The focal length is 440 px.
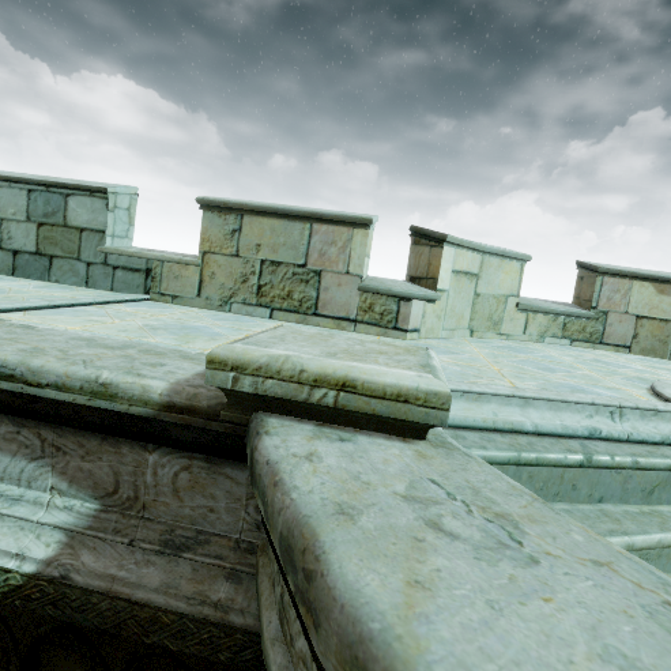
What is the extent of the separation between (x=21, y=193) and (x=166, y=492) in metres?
6.01

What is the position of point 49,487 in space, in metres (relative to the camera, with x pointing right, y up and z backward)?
(-1.43, -0.76, -2.27)

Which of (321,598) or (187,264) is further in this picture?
(187,264)

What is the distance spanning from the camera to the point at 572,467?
2.66 metres

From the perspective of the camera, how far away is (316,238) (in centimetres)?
553

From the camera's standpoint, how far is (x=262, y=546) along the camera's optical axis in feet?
6.82

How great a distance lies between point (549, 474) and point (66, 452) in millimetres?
2679

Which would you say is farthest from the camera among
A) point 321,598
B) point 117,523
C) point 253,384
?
point 117,523

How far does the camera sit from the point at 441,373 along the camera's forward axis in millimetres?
1852

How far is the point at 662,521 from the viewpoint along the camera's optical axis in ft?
8.61

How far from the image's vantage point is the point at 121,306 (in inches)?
202

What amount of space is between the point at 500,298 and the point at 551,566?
6.35 meters

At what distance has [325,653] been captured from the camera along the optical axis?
2.91 feet

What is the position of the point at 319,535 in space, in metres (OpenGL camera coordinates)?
(-0.04, -0.47, -1.05)

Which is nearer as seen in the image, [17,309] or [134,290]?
[17,309]

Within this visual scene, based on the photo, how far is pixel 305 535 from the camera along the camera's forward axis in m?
1.07

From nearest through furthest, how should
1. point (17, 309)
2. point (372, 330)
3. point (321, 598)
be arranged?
point (321, 598) < point (17, 309) < point (372, 330)

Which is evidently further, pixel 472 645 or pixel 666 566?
pixel 666 566

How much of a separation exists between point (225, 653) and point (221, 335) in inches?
105

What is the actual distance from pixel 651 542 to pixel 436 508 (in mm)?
2019

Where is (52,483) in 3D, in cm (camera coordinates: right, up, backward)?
(-142, -74, -227)

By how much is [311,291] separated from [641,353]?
6.08 metres

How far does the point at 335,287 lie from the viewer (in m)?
5.57
